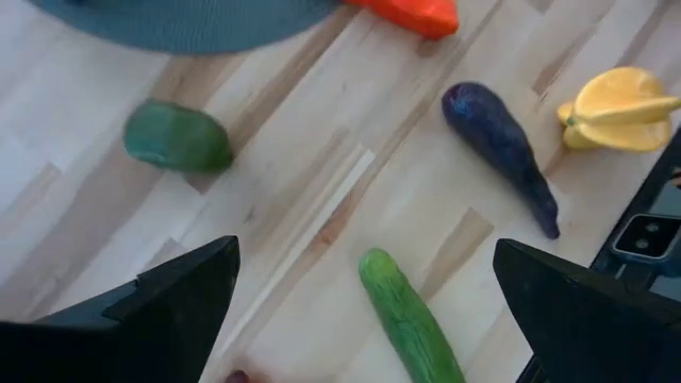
Along the camera's viewing axis, pixel (520, 231) is 31.5 centimeters out.
Pixel (318, 252) lies at roughly 28.5 centimeters from the camera.
The distance from the camera to pixel (281, 161) is 28.1 centimeters.
Pixel (520, 231) and pixel (352, 111) are 18.9 centimeters apart.
Measured from the camera, pixel (424, 247) is 30.0 centimeters away.
The estimated depth of pixel (352, 111) from the camera is 29.2 centimeters.
Pixel (490, 89) sits 28.2 centimeters from the camera.
